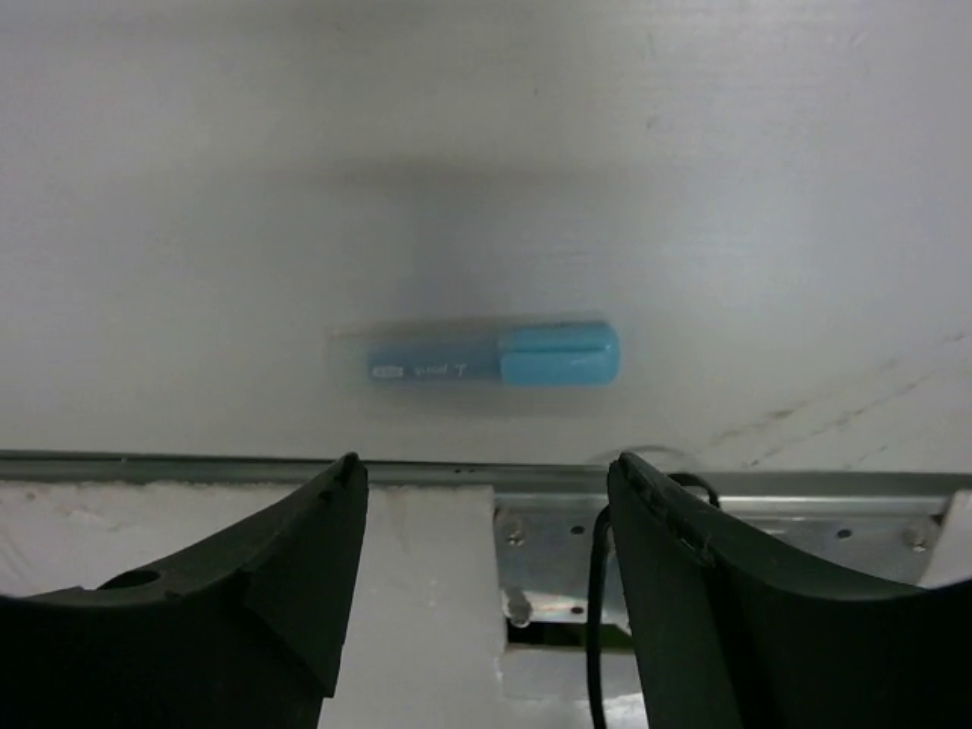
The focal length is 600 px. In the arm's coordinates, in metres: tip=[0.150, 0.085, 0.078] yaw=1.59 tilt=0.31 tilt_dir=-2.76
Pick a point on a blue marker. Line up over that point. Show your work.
Blue marker: at (555, 356)
Spot straight below the gripper: (514, 299)
Error right in the image ≈ 0.017 m
Error up in the image ≈ -0.016 m
Image right, in the arm's axes = (cos(yaw), sin(yaw)) = (cos(1.59), sin(1.59)) = (-0.019, 1.000)
Image up, in the arm's axes = (-sin(yaw), cos(yaw)) = (-1.000, -0.019)
Move = error right × image right + error up × image up = 0.017 × (-0.019, 1.000) + (-0.016) × (-1.000, -0.019) = (0.016, 0.017) m
Target = tip + move = (0.150, 0.085) + (0.016, 0.017) = (0.166, 0.102) m
Length of the move = √(0.016² + 0.017²) = 0.023 m
Lined up to begin with (within 0.02 m)? 0.023 ≥ 0.02, so no
